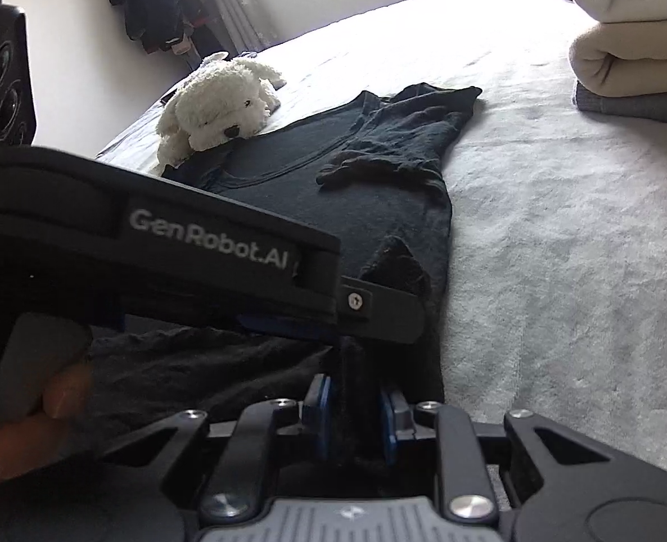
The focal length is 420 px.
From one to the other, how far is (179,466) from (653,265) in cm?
19.1

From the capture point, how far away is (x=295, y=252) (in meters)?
0.088

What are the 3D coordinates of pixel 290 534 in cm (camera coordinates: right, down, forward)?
(-0.6, 3.7, 5.0)

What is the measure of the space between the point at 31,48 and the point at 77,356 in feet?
7.667

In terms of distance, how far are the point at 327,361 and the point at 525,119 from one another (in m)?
0.246

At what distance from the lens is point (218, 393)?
20.0 cm

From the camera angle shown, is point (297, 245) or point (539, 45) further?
point (539, 45)

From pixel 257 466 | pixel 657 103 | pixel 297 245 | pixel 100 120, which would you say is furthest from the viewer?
pixel 100 120

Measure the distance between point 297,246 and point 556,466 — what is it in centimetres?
6.7

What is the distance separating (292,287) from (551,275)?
0.134 metres

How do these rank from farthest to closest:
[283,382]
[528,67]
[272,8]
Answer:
[272,8] > [528,67] > [283,382]

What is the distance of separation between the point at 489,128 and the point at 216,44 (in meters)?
2.650

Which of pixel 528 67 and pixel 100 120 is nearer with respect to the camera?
pixel 528 67

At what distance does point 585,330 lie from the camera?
142mm

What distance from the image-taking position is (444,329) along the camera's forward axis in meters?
0.176

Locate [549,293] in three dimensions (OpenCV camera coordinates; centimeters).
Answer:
(9.3, 0.9, 16.3)

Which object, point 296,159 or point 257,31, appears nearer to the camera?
point 296,159

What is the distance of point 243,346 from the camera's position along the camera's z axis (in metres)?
0.215

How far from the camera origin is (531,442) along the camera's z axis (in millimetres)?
70

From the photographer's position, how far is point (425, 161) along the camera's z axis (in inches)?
10.35

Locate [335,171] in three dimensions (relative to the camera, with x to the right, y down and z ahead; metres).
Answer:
(0.001, -0.077, 0.318)

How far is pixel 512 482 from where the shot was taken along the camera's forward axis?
0.072 meters

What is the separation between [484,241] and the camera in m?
0.203
